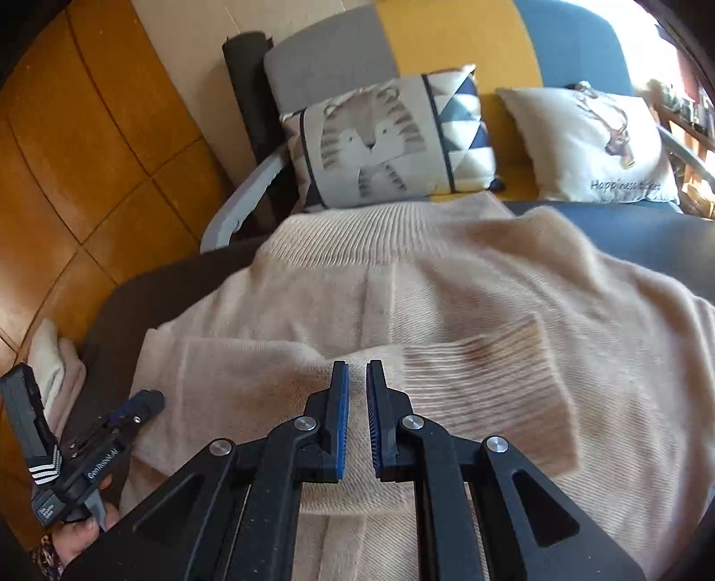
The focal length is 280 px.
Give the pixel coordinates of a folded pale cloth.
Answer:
[53,366]

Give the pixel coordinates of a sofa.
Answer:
(447, 35)

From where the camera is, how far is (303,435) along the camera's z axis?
72 mm

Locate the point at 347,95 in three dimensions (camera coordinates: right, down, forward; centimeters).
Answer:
(-1.1, -49.4, 53.8)

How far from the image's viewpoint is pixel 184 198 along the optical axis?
92.9cm

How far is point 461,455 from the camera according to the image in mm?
67

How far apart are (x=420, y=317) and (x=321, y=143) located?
57.8cm

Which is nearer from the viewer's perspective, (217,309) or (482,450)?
(482,450)

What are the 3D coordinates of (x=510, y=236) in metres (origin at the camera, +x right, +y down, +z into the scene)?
(0.114, -0.045, 0.172)

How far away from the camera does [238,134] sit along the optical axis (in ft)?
3.20

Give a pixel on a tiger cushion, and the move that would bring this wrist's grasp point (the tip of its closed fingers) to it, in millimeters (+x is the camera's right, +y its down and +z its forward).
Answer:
[384, 138], offset (70, -392, 407)

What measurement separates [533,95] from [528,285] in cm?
58.0

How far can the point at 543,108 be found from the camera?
1.236 ft

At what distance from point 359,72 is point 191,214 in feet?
2.80

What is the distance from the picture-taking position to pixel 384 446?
71 mm

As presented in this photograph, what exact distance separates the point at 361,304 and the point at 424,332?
0.160 feet

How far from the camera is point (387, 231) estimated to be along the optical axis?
23.2cm

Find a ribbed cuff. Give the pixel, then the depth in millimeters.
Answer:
(483, 384), 126 millimeters

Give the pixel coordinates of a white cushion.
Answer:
[589,143]

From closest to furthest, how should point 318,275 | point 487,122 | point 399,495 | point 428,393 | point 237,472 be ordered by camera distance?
1. point 237,472
2. point 399,495
3. point 428,393
4. point 318,275
5. point 487,122

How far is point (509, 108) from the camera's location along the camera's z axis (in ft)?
1.47

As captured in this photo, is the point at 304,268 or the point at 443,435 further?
the point at 304,268
